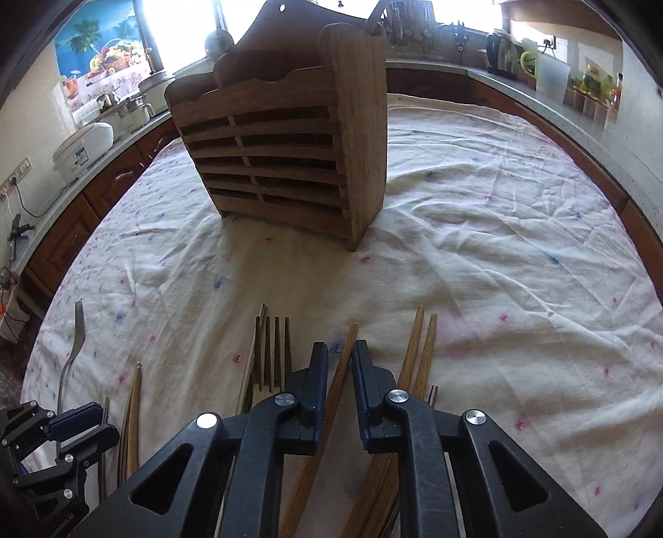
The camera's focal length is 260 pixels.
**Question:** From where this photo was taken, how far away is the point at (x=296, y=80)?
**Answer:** ~3.5 inches

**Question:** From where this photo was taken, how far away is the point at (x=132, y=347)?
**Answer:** ~5.6 inches

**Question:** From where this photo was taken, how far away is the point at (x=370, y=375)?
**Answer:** ~3.6 inches

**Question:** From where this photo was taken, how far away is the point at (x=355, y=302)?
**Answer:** ~5.7 inches

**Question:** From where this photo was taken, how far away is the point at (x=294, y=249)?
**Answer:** ~6.9 inches

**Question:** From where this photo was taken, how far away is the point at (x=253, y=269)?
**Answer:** ~6.7 inches

